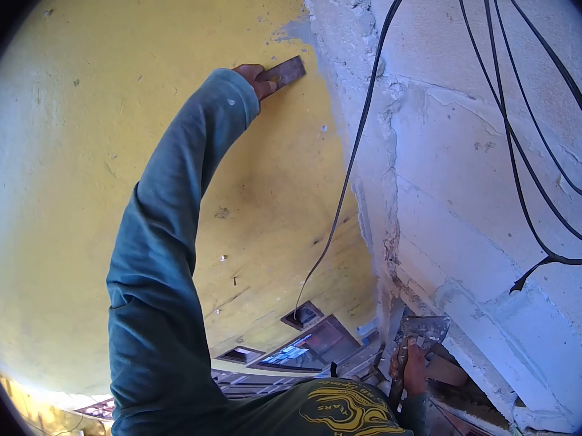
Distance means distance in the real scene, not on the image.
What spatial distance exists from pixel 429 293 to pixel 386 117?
0.543 metres

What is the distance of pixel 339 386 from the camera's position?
34.3cm

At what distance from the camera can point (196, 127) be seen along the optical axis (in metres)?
0.208

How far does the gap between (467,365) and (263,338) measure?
2.623ft

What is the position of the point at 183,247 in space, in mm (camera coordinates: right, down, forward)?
(-124, 33, 236)

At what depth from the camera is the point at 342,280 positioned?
801 millimetres

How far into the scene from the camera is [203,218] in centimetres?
41.4

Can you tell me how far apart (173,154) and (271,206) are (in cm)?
28.3

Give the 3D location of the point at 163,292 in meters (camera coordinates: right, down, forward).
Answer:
(-0.145, 0.083, 0.213)

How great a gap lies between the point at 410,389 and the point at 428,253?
1.089ft

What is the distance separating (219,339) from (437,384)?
2424 millimetres

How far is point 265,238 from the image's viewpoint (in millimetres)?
516

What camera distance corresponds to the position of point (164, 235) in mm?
211

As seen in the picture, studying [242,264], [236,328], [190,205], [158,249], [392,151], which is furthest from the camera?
[236,328]

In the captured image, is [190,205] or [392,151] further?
[392,151]

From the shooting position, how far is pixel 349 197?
1.811 ft

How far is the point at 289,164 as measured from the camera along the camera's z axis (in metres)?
0.434

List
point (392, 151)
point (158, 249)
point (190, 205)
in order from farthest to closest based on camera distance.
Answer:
point (392, 151)
point (190, 205)
point (158, 249)

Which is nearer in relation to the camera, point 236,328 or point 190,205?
point 190,205

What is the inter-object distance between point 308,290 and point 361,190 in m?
0.382

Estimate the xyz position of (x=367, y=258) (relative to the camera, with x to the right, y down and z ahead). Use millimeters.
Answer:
(286, 154, 797)

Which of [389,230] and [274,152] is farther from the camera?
[389,230]

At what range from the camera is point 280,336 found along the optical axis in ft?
2.879
